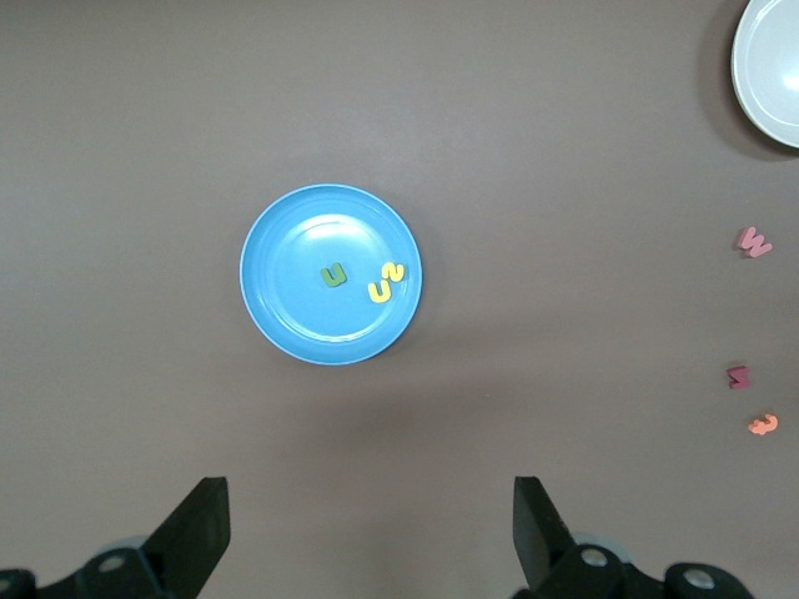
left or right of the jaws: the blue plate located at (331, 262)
left
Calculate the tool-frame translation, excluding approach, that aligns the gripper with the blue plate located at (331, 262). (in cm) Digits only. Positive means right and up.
[-7.1, 7.6]
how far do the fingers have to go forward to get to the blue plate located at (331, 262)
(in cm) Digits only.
38.5
